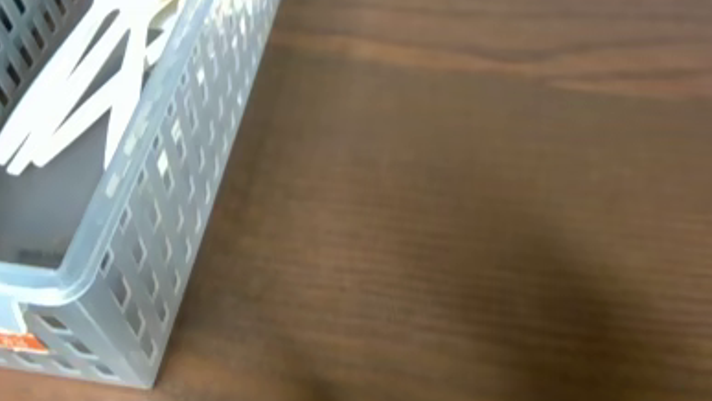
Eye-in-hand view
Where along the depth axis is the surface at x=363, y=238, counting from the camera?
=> 239 mm
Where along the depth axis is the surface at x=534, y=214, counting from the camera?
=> 248 mm
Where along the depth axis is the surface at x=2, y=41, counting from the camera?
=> 263 mm
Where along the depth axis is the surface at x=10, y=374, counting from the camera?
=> 198 mm
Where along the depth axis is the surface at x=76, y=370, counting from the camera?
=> 188 mm
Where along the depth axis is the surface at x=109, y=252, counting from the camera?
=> 132 mm
